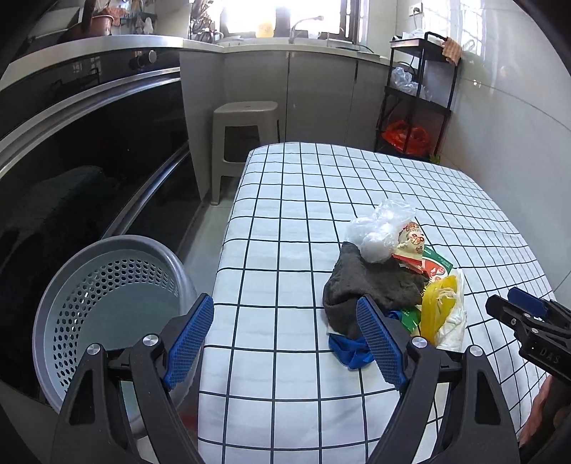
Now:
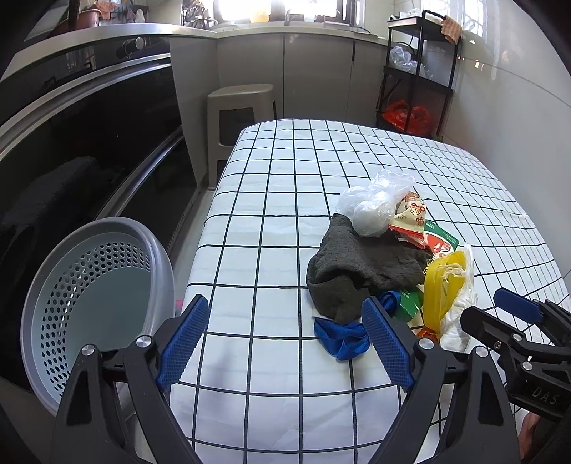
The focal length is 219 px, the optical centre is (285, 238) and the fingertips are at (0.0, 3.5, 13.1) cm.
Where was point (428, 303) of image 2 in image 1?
[425, 320]
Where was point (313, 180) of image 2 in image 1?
[322, 206]
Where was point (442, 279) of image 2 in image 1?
[437, 300]
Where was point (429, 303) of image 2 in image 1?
[426, 320]
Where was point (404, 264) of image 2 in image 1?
[405, 288]
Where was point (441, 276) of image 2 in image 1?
[436, 298]
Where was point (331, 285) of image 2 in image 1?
[344, 306]
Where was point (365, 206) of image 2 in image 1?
[373, 237]
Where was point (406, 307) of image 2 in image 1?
[406, 324]
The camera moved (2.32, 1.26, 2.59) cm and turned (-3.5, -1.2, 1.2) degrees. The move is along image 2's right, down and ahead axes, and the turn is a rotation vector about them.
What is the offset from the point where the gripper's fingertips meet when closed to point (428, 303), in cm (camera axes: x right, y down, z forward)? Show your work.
Same point in image 1: (425, 320)
Lens distortion: too large to triangulate
Depth by eye ≈ 13.8 cm
Right of the camera ≈ 11.1 cm
Down from the camera ≈ 5.0 cm
From the fingertips = (right, down, depth) - fingertips = (11.1, 5.0, 13.8) - (0.0, 3.5, 13.1) = (11.1, 1.5, 0.7) cm
Would closing now pinch that exact spot? no
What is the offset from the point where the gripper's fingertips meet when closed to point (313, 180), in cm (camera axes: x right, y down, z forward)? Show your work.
Same point in image 1: (322, 206)
Lens distortion: small
Corrected for the turn = (322, 206) rotated by (3.5, 1.2, -1.2) degrees = (326, 191)
Shift in x = 326 - 313 = 13 px
Pixels from centre = 326 - 285 = 41 px
Depth = (focal length × move right - pixels from centre × move ahead) / shift = (219 × 2.32 - 41 × 2.59) / 13 = (508.08 - 106.19) / 13 = 401.89 / 13 = 30.9 cm
Right of the camera ≈ 4.1 cm
Down from the camera ≈ -8.5 cm
From the fingertips = (right, down, depth) - fingertips = (4.1, -8.5, 30.9) - (0.0, 3.5, 13.1) = (4.1, -12.0, 17.8) cm
Would closing now pinch that exact spot? no
